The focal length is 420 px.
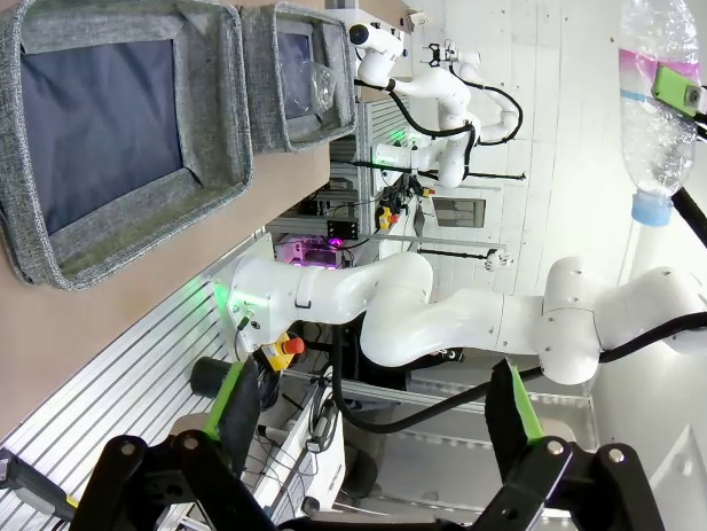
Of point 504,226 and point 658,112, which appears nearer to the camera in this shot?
point 658,112

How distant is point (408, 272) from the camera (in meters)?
0.782

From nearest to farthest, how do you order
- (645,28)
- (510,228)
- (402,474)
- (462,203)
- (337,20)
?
1. (645,28)
2. (337,20)
3. (462,203)
4. (402,474)
5. (510,228)

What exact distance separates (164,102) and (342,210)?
171.8cm

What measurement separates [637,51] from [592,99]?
10.594 ft

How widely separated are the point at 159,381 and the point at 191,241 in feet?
0.998

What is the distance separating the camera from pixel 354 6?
1437mm

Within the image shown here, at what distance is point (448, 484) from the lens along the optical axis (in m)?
2.788

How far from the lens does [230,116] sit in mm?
444

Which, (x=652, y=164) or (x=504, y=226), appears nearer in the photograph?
(x=652, y=164)

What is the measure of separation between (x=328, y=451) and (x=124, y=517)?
4.241 feet

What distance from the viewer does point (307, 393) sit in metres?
1.087

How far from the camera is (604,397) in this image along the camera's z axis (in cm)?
309.7

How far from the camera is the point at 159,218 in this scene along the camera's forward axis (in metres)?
0.407

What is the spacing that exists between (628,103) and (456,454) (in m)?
3.290

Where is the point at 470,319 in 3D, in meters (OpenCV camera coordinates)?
(0.194, 0.089, 0.668)

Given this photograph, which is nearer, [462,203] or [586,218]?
[462,203]

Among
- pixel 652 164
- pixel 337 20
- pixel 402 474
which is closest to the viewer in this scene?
pixel 652 164

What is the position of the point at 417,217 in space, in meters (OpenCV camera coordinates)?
(0.412, -0.309, 2.637)

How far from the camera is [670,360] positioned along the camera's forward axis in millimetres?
2114

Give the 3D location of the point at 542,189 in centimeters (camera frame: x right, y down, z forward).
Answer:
(154.6, -62.1, 313.2)

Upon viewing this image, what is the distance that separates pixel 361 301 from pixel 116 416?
485mm

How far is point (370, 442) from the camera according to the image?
3.175 metres
